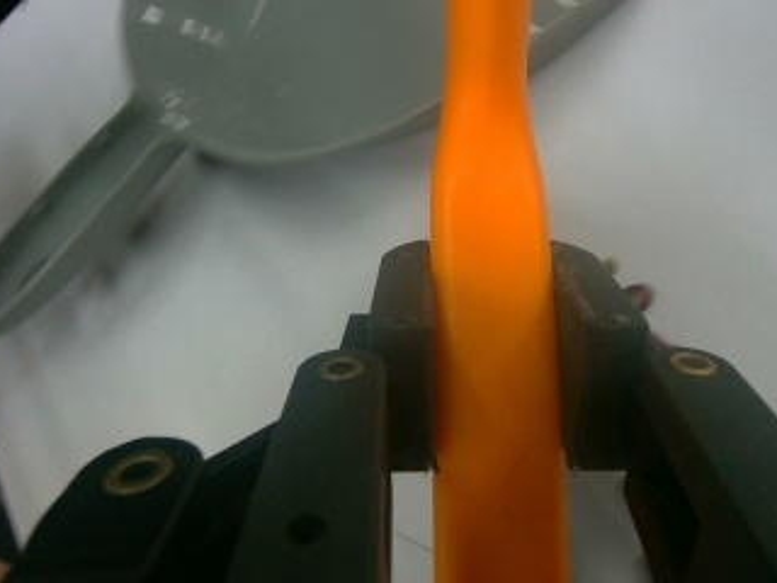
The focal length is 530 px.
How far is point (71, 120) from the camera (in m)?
0.243
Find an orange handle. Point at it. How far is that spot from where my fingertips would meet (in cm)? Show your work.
Where the fingertips would meet: at (487, 332), depth ≈ 11.2 cm
Orange handle: at (501, 513), depth ≈ 7.5 cm
Forward = object depth - fingertip depth = 7.5 - 11.2 = -3.7 cm
Right of the fingertips ≈ -0.1 cm
Down from the fingertips ≈ 2.3 cm
Distance = sqrt(forward^2 + right^2 + down^2) = sqrt((-3.7)^2 + (-0.1)^2 + 2.3^2) = 4.4 cm
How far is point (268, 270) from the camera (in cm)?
19.1
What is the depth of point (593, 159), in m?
0.161
